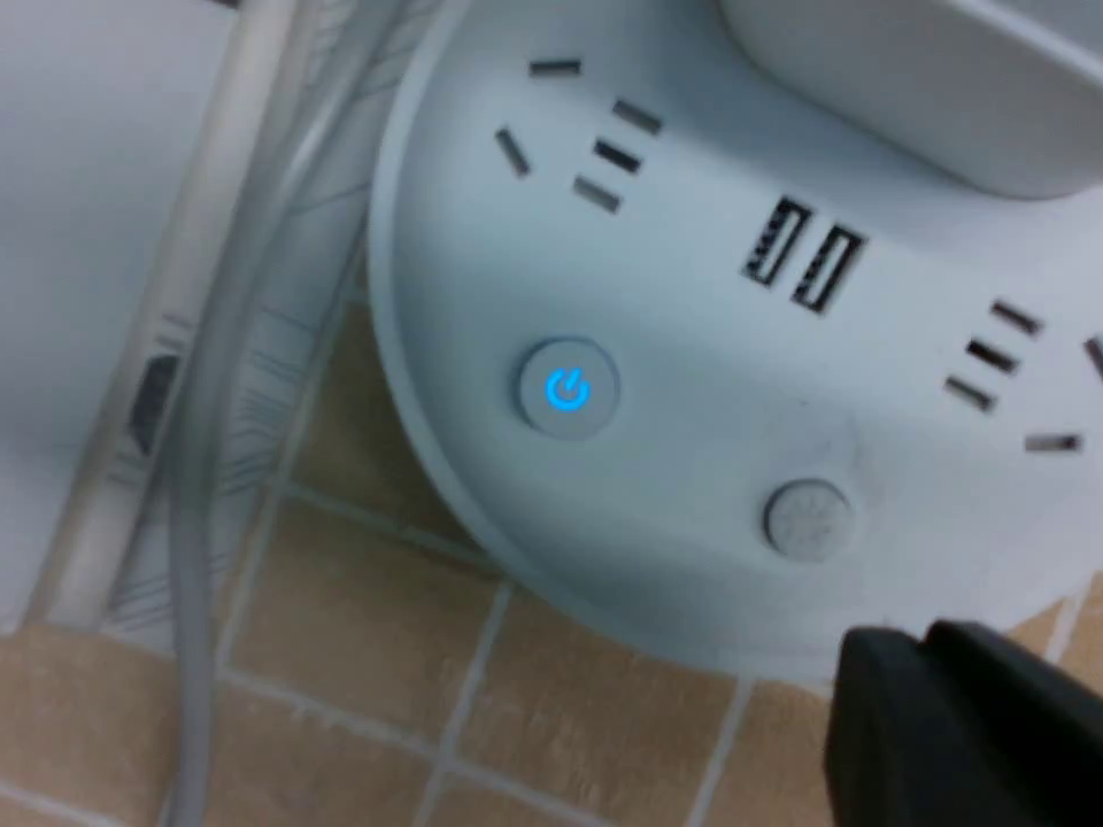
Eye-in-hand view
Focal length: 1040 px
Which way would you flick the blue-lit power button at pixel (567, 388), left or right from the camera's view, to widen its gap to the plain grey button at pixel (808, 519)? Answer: left
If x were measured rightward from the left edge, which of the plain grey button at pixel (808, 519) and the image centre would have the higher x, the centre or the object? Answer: the object
